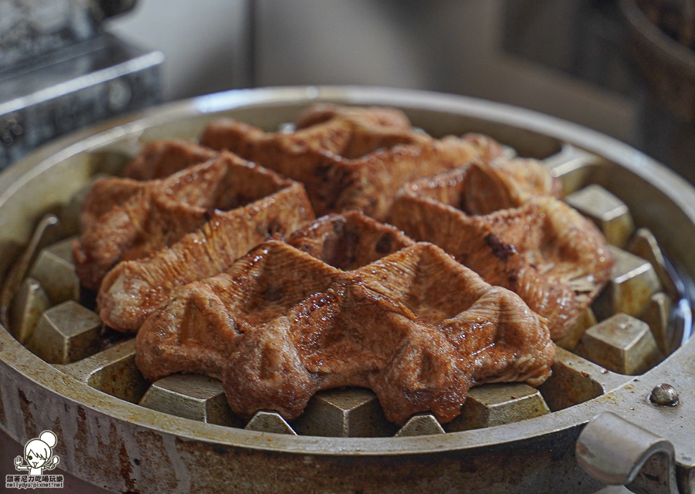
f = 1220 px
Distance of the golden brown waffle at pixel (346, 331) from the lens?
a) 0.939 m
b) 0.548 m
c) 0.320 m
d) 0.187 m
c)
